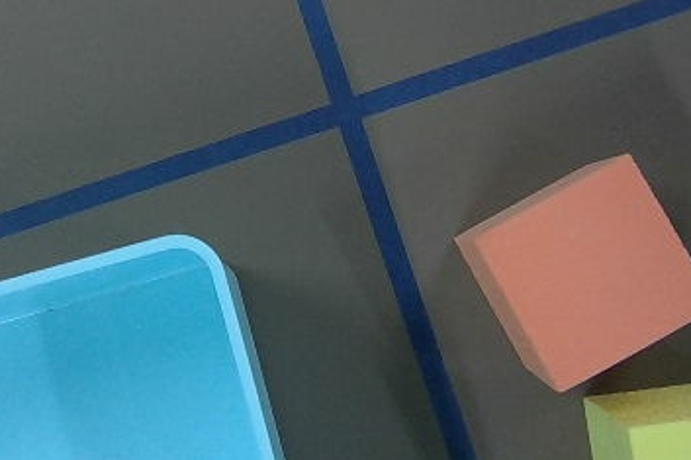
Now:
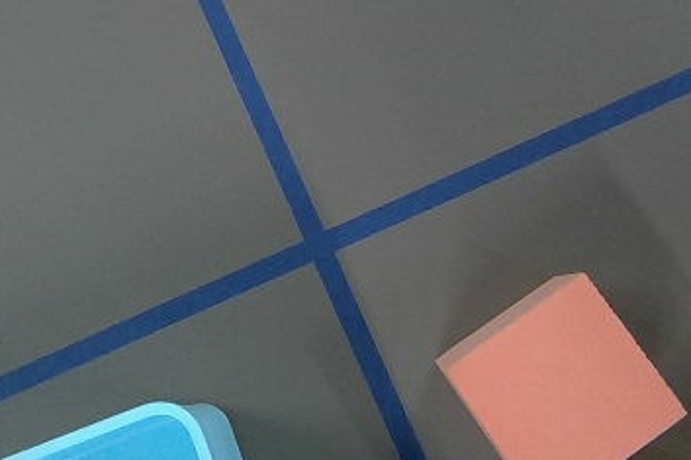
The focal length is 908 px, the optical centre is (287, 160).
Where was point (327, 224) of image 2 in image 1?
[357, 89]
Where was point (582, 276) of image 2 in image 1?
[627, 158]
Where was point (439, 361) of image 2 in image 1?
[460, 237]
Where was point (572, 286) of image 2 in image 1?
[616, 167]
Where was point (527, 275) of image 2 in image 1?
[559, 160]
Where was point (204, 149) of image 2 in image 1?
out of view
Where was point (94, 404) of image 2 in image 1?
[99, 250]
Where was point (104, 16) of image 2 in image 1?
out of view
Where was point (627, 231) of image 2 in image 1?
[666, 126]
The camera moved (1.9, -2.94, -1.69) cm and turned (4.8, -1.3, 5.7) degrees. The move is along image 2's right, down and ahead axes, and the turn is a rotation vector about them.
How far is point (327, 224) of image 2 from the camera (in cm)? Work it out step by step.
In image 1: (357, 89)
Lens distortion: small
Without the rotation = (357, 89) rotated by (-4.8, 1.3, -5.7) degrees = (374, 157)
Parallax in y = 157 - 224 = -67 px
Pixels from centre = 157 - 160 = -3 px
Depth = (focal length * move down - pixels from centre * move ahead) / parallax = (908 * (-2.94) - (-3) * (-1.69)) / (-67) = (-2669.52 - 5.07) / (-67) = -2674.59 / (-67) = 39.9 cm
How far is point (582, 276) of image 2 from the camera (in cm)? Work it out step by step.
In image 1: (627, 158)
Lens distortion: small
Without the rotation = (627, 158) rotated by (-4.8, 1.3, -5.7) degrees = (653, 199)
Parallax in y = 199 - 276 = -77 px
Pixels from centre = 199 - 160 = 39 px
Depth = (focal length * move down - pixels from centre * move ahead) / parallax = (908 * (-2.94) - 39 * (-1.69)) / (-77) = (-2669.52 - (-65.91)) / (-77) = -2603.61 / (-77) = 33.8 cm
